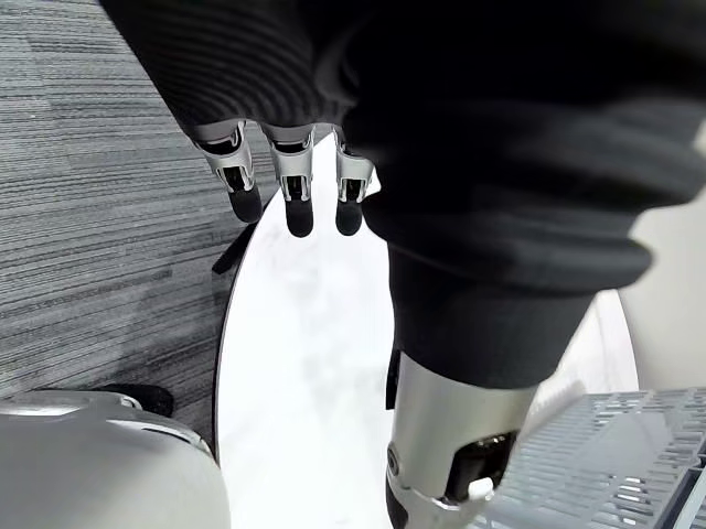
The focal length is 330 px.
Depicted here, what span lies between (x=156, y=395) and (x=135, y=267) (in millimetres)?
225

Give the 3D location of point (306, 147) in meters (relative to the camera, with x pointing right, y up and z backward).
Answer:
(-0.026, 0.058, -0.151)

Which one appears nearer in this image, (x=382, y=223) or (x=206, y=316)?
(x=382, y=223)

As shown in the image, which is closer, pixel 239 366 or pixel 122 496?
pixel 122 496

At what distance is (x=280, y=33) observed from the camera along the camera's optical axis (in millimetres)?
56

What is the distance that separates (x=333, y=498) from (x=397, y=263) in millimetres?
275

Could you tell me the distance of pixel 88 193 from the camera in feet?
1.89

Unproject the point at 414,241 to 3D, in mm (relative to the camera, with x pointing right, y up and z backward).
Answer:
(9, 6, -57)

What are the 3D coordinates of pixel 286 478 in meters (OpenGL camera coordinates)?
(-0.058, -0.152, -0.252)

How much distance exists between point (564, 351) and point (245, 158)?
140 millimetres

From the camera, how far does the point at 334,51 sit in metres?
0.05

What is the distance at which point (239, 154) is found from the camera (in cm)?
14.1

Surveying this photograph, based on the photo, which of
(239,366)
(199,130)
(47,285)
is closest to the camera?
(199,130)

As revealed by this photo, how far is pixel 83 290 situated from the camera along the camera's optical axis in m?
0.56

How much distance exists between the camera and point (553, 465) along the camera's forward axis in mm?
319

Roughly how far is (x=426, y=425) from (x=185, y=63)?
0.09m

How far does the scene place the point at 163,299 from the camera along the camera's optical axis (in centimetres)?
60.7

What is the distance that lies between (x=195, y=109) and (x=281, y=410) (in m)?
0.23

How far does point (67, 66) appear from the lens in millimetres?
582

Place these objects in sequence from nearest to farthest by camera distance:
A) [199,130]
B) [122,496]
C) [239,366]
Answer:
[199,130]
[122,496]
[239,366]

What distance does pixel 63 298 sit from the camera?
54.3 centimetres

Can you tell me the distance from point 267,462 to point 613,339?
591 millimetres

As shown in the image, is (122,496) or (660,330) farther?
(660,330)
